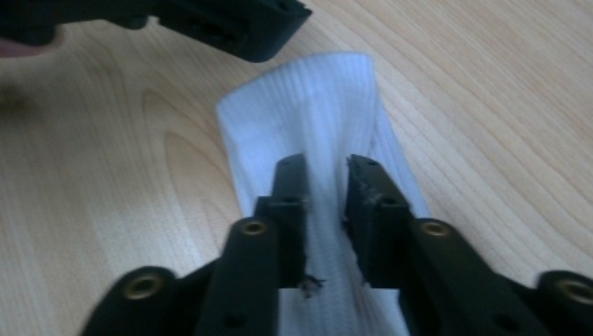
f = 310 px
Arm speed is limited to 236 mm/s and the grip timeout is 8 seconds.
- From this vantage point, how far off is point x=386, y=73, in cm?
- Approx. 14.5 cm.
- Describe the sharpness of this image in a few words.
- Somewhat blurry and soft.
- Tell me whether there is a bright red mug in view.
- No, there is no red mug in view.
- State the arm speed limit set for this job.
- 236 mm/s
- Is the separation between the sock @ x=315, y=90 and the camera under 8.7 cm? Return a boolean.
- False
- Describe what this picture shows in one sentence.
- Black gripper fingers are positioned over a pale, ribbed piece of fabric that looks like a sock, lying on a light wood-grain surface, with another dark object at the top left.
